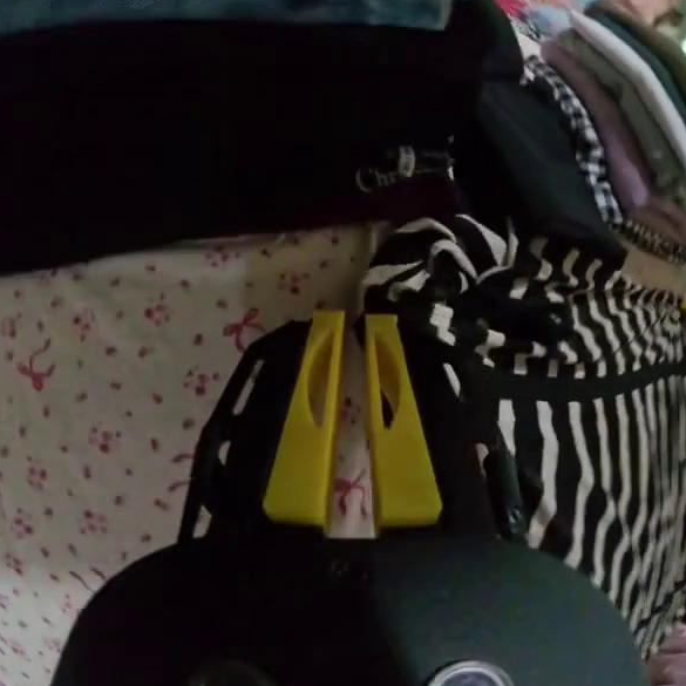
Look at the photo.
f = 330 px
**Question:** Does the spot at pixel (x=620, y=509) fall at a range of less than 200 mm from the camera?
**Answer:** no

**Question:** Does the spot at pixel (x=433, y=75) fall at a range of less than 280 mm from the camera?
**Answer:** yes

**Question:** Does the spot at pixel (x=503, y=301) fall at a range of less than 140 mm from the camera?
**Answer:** no

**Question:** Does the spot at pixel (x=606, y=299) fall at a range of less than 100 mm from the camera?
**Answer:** no

